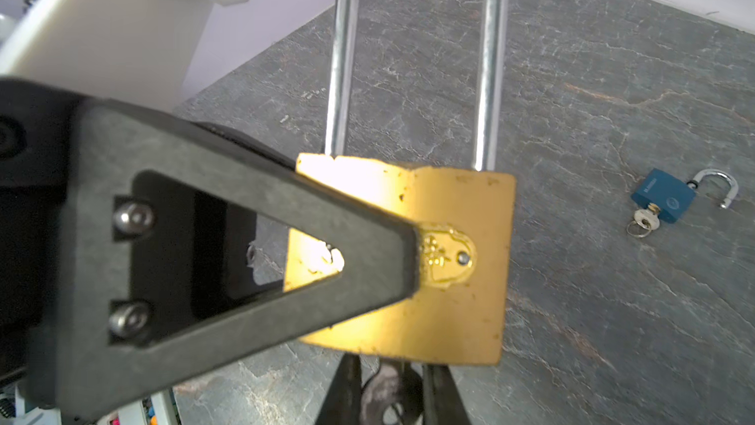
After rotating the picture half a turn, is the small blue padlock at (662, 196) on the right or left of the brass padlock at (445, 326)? left
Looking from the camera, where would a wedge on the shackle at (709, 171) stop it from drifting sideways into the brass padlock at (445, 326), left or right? left
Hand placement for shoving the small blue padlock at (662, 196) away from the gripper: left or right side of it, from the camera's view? left
